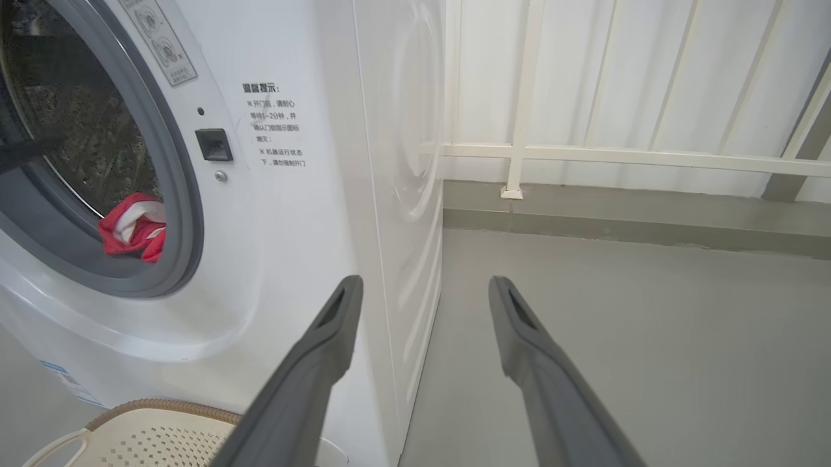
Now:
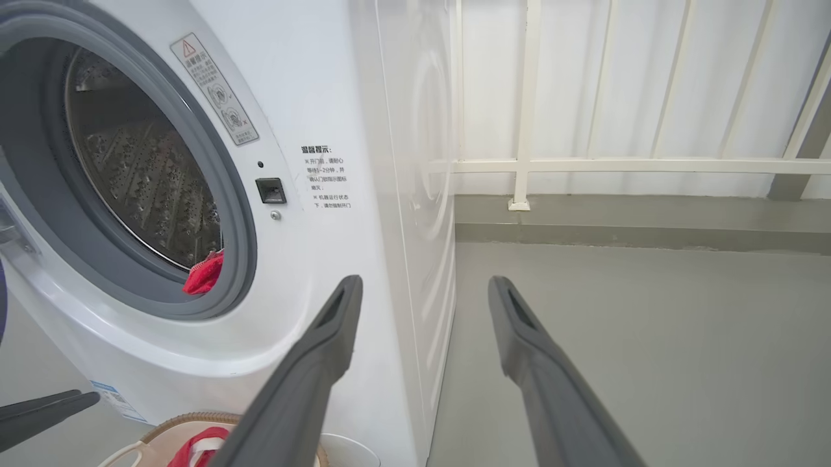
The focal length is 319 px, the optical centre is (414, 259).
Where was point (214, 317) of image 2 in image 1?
[162, 295]
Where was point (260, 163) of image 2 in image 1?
[200, 110]
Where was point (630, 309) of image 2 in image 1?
[620, 304]
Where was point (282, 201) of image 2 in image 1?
[227, 158]
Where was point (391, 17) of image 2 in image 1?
out of view
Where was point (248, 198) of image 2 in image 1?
[189, 154]
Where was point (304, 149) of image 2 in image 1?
[246, 87]
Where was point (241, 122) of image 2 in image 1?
[176, 56]
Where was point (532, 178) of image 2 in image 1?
[526, 165]
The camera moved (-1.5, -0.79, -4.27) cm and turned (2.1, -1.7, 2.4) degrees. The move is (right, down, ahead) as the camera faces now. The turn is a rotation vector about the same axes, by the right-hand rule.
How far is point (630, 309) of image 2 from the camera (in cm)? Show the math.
Same point in image 1: (620, 304)
Lens distortion: small
Corrected for the turn = (620, 304) rotated by (-2.1, 1.7, -2.4) degrees = (637, 308)
Shift in x = 637 − 630 = 7 px, too small to triangulate
Depth by eye ≈ 79.8 cm
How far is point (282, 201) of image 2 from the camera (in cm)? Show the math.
Same point in image 1: (227, 158)
Lens distortion: small
Corrected for the turn = (227, 158) rotated by (-2.1, 1.7, -2.4) degrees = (238, 180)
Shift in x = 238 − 282 = -44 px
Pixels from centre = 238 − 414 = -176 px
Depth = (focal length × move right − pixels from centre × move ahead) / shift = (319 × (-1.5) − (-176) × (-4.27)) / (-44) = (-478.5 − 751.52) / (-44) = -1230.02 / (-44) = 28.0 cm
